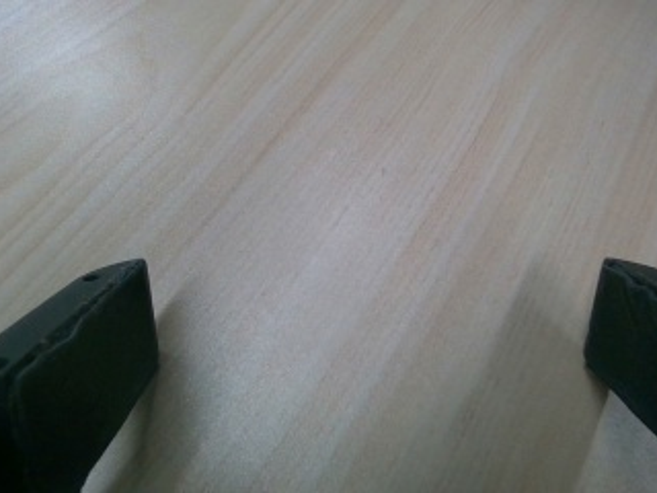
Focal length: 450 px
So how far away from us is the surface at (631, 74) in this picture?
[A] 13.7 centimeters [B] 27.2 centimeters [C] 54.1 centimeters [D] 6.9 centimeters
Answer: A
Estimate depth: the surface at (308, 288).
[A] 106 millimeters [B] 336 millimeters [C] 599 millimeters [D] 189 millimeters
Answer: A
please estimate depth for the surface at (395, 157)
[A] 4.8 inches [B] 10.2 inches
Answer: A
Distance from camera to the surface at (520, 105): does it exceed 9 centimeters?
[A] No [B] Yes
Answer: B
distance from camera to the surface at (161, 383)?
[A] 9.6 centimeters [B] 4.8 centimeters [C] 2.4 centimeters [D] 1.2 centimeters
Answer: A
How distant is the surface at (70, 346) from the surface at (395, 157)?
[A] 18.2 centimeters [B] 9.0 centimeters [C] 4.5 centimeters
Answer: B
